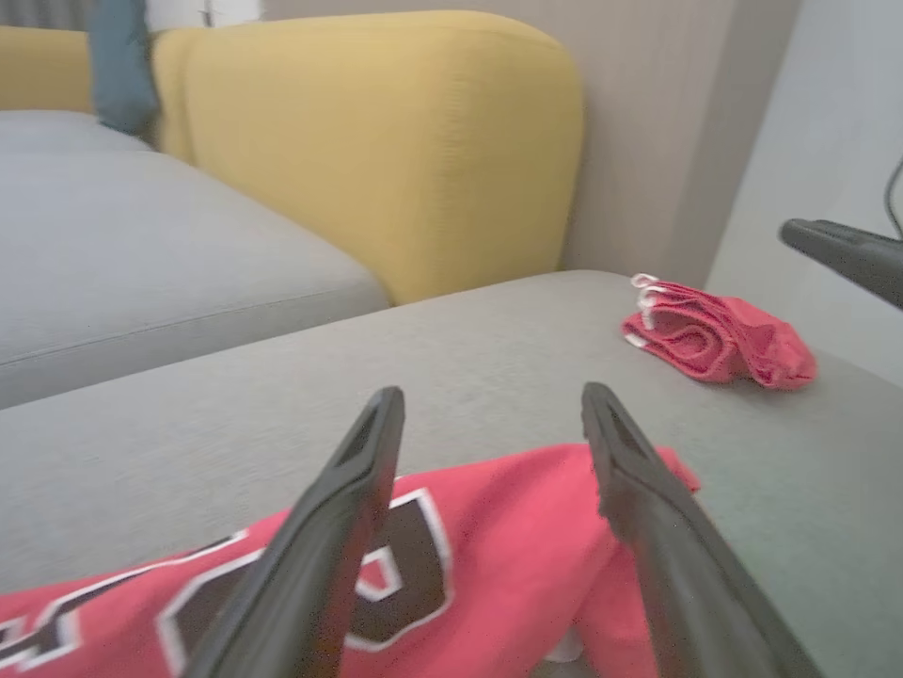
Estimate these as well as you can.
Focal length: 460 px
Is the teal pillow farther from the camera than the red garment at (709, 332), or is it the other way around?
=> The teal pillow
What's the length of the vector from the teal pillow at (119, 43) to the red garment at (709, 332)? Don't use digits.
=> One thousand eight hundred thirty millimetres
what length is the red garment at (709, 332)
Don't use digits.
=> One hundred seventy-four millimetres
